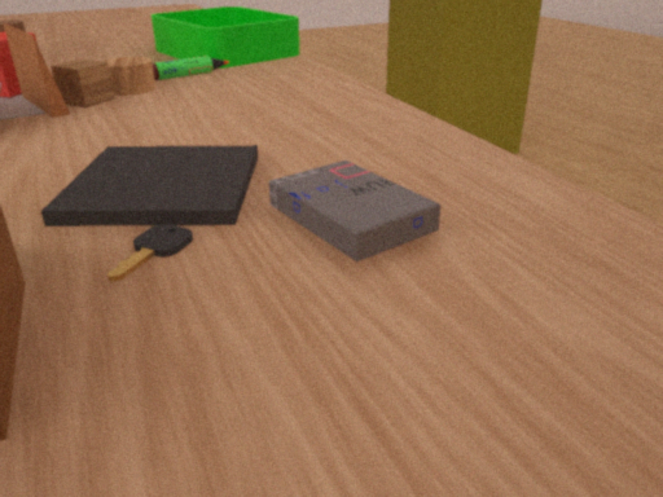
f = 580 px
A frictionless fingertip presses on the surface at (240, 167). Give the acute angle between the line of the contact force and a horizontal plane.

About 89 deg.

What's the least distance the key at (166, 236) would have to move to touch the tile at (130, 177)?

About 6 mm.

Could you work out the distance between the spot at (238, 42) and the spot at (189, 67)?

About 72 mm.

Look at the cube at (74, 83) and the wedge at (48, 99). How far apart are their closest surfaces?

About 5 mm.

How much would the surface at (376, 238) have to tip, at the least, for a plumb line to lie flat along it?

About 0 deg.

